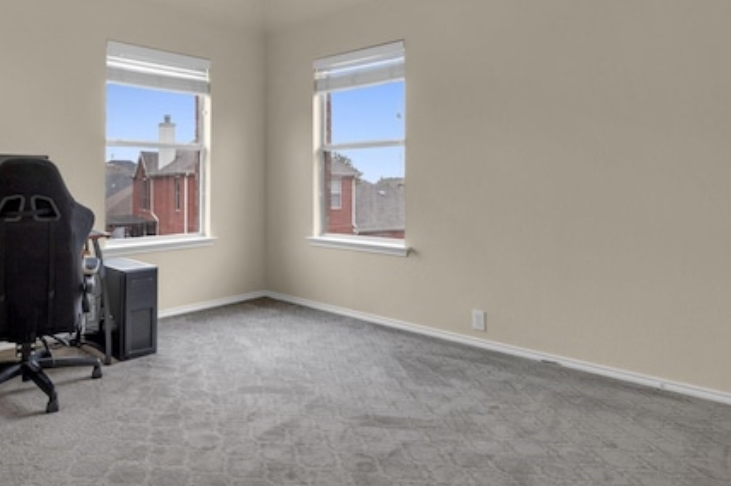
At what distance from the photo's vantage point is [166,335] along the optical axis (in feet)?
13.8

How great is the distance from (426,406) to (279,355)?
3.86 feet

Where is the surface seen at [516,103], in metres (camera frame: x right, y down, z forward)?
(0.96, -0.90, 3.82)

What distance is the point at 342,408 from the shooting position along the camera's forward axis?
9.66 feet

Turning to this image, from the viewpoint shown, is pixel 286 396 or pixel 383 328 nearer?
pixel 286 396

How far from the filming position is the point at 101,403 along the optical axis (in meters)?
2.91

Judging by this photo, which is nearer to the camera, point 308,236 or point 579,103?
point 579,103

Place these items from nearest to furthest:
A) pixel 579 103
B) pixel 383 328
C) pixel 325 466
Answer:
pixel 325 466 → pixel 579 103 → pixel 383 328

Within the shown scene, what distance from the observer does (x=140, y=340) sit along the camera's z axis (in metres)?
3.70

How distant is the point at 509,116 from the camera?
152 inches

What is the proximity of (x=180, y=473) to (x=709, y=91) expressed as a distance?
3093 millimetres

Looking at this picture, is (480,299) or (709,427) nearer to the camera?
(709,427)

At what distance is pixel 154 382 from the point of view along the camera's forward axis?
3.23 m

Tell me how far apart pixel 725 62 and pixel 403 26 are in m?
2.12

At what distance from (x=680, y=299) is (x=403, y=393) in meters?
1.57

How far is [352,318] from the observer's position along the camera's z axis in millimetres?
4831

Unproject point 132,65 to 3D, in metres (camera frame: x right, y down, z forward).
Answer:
(-1.83, -1.39, 4.45)

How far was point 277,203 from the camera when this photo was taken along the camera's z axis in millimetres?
5444

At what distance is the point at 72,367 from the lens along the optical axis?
3.34 metres

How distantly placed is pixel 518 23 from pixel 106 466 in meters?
3.38

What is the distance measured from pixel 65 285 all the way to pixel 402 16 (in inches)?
119

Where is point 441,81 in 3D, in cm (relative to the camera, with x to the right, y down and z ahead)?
(53, -115, 418)

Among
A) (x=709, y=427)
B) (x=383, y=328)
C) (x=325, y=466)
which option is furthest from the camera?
(x=383, y=328)
